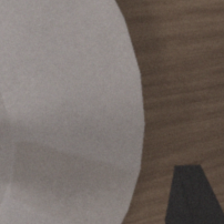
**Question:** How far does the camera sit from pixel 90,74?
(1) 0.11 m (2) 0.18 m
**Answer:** 1

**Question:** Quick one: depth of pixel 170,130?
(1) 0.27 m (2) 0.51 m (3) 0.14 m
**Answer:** 3

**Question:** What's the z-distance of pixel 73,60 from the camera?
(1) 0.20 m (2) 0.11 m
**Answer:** 2

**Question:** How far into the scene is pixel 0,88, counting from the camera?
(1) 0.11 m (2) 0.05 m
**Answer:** 1

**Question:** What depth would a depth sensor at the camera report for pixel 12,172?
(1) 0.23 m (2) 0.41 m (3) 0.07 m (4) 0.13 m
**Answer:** 4

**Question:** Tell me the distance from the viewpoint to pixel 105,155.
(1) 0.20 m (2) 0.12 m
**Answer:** 2

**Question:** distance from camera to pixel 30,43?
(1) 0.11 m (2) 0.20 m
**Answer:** 1

